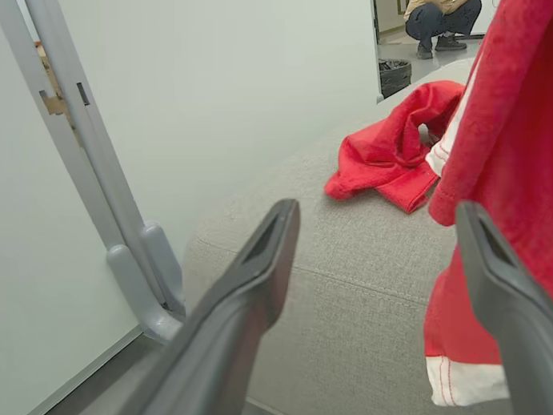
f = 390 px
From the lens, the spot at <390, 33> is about 415.4 centimetres away.
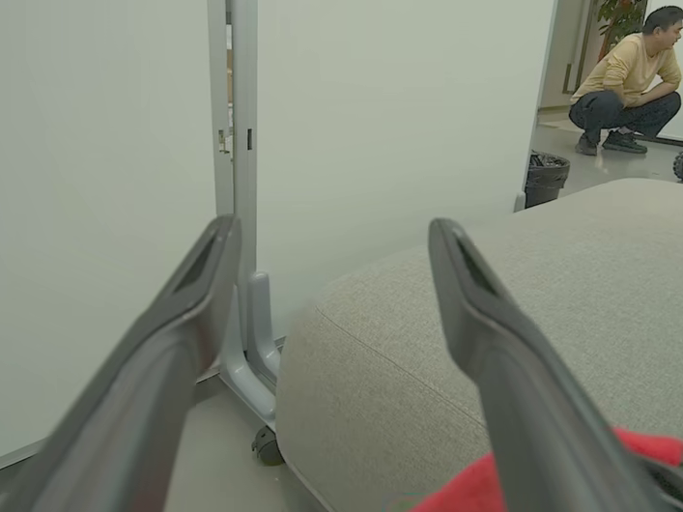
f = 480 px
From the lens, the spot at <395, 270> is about 63.6 centimetres away.
